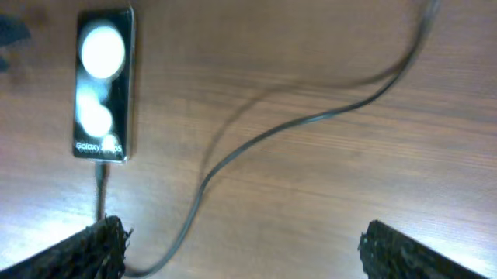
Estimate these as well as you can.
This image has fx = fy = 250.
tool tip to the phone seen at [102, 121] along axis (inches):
7.1
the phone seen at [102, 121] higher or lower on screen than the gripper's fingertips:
higher
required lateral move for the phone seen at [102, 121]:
left
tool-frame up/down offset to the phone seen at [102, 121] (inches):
0.9 down
